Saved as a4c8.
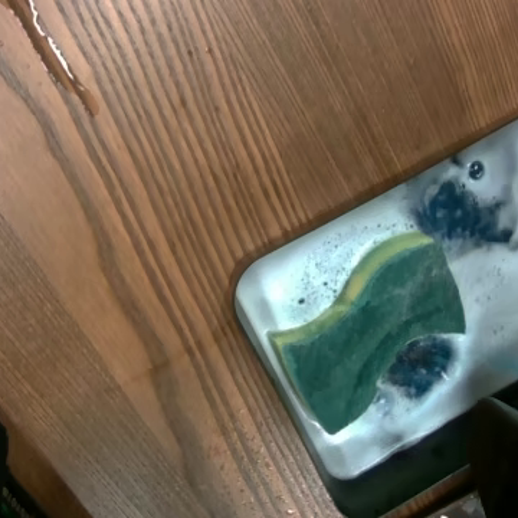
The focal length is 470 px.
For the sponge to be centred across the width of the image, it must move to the left.
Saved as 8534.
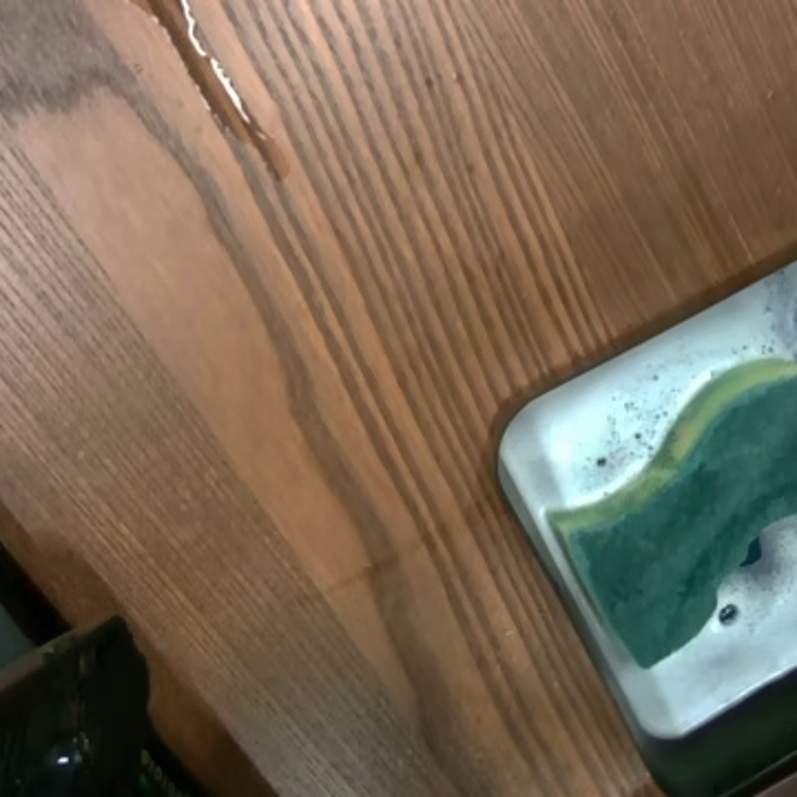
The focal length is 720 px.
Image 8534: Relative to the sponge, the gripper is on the left.
